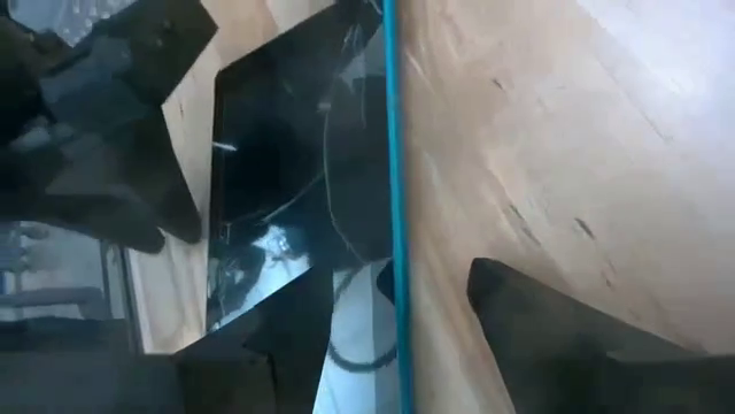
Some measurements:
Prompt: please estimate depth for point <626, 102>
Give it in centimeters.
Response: 9.0

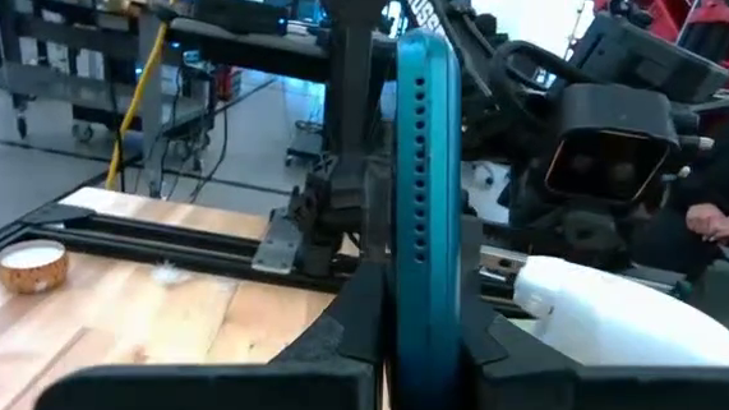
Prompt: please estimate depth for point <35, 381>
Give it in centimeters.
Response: 35.9

